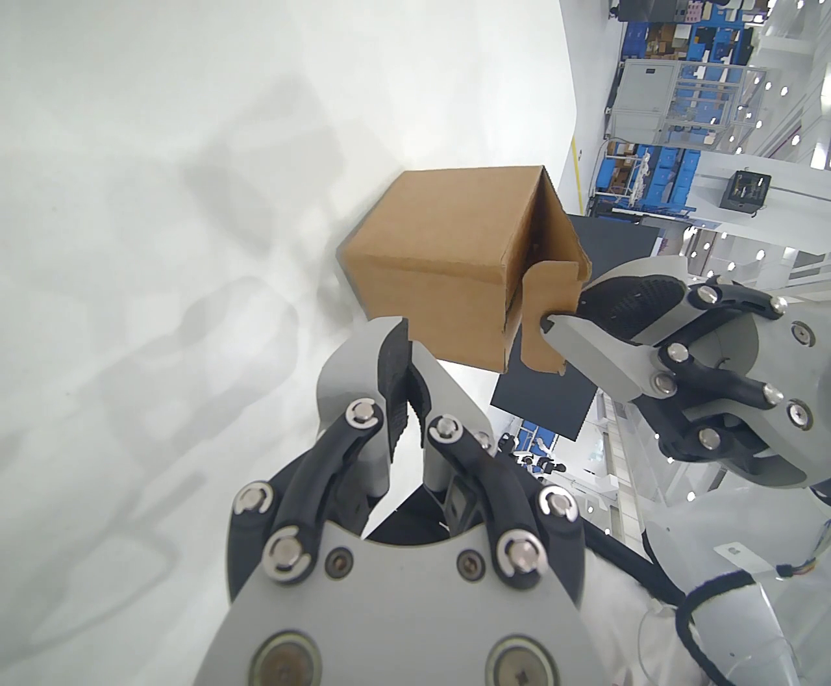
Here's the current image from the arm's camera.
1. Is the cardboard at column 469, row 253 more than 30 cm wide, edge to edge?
no
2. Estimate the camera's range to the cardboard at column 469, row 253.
13.9 cm
